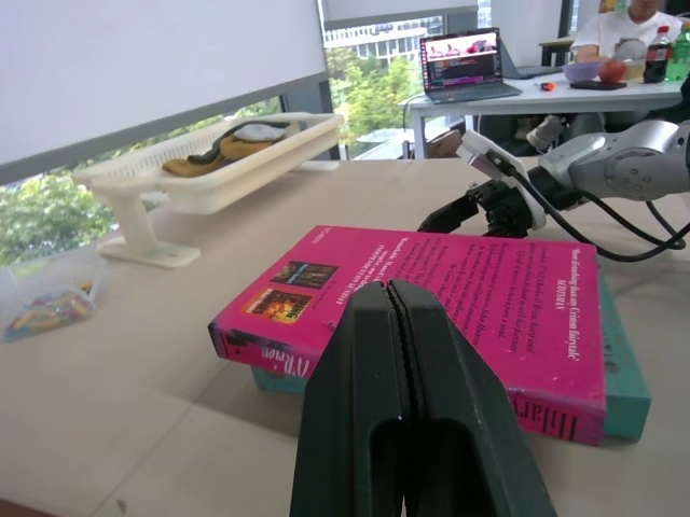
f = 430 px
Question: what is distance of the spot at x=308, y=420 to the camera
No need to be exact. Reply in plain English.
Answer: Along the camera's viewing axis, the spot at x=308, y=420 is 6 cm out.

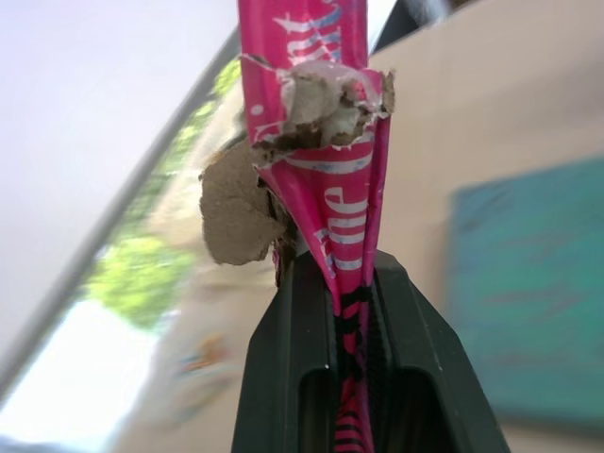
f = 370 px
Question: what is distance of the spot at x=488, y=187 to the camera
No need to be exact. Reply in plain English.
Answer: Along the camera's viewing axis, the spot at x=488, y=187 is 29 cm out.

